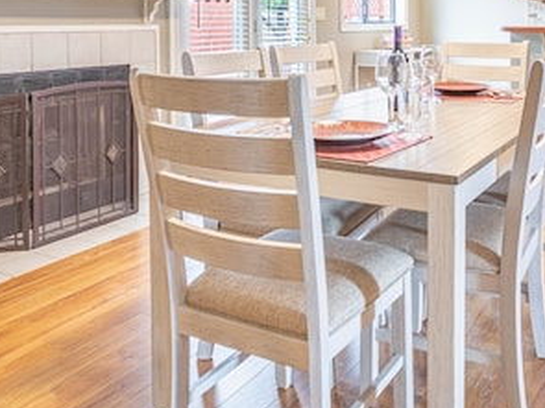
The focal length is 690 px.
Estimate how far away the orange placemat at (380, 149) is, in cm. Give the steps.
Opposite edges: (318, 157), (432, 136)
True span ≈ 27.7 cm
Apparent span = √((432 − 318)² + (157 − 136)²) = 116 px
Depth = focal length × true span ÷ apparent span = 690 × 27.7 ÷ 116 = 164.8 cm
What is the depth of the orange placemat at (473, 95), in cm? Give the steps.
Opposite edges: (438, 93), (523, 96)
True span ≈ 34.3 cm
Apparent span = √((523 − 438)² + (96 − 93)²) = 85 px
Depth = focal length × true span ÷ apparent span = 690 × 34.3 ÷ 85 = 278.4 cm
